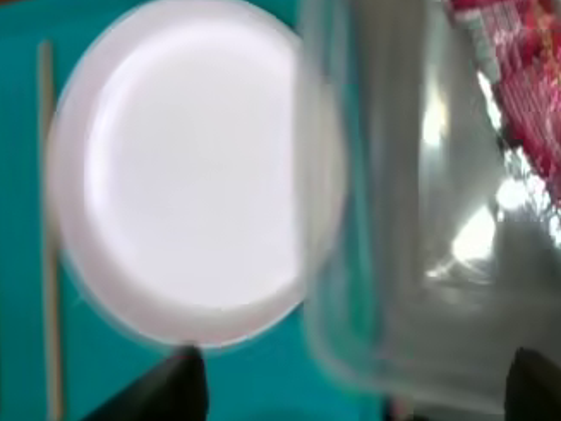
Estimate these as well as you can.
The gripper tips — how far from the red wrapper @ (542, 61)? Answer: 6.4 inches
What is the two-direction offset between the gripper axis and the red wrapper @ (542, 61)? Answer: right by 2.9 inches / up by 0.8 inches
